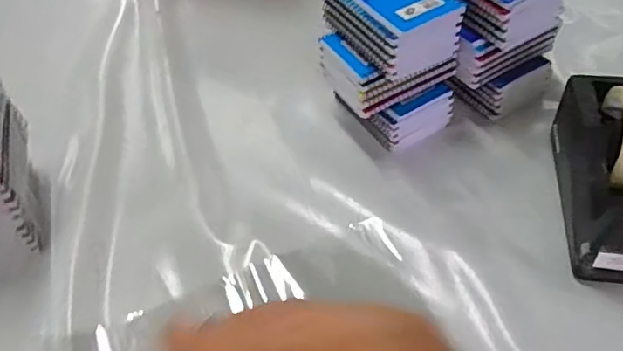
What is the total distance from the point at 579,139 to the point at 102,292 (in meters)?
0.49

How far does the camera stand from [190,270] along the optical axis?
54.9cm

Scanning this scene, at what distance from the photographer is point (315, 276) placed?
1.706 feet

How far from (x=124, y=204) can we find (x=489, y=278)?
39.3 cm

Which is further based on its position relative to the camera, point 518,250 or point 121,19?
point 121,19

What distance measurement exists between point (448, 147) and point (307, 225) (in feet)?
0.64

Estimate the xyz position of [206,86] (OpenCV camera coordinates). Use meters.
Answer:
(-0.140, -0.120, 0.738)

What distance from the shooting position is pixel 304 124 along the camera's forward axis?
0.68 meters

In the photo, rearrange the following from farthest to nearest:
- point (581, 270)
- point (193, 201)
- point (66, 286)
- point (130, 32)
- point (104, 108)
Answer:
point (130, 32) > point (104, 108) > point (193, 201) > point (66, 286) > point (581, 270)

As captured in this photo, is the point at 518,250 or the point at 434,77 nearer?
the point at 518,250

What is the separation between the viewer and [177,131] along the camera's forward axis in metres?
0.67

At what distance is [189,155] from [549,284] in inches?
16.24

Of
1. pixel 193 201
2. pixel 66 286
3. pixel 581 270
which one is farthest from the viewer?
pixel 193 201

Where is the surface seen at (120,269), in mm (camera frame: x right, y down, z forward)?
(-186, 92, 554)

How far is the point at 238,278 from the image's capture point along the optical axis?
53.1cm

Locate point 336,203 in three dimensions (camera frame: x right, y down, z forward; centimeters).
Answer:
(2.7, 3.0, 57.9)

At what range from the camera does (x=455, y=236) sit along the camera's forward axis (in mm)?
545

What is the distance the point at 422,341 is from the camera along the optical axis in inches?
9.14

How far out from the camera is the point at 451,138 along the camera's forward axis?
638mm

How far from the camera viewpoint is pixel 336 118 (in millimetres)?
686

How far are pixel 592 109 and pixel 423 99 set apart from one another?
17.7cm

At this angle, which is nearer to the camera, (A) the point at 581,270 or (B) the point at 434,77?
(A) the point at 581,270

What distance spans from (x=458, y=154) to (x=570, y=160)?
124 millimetres
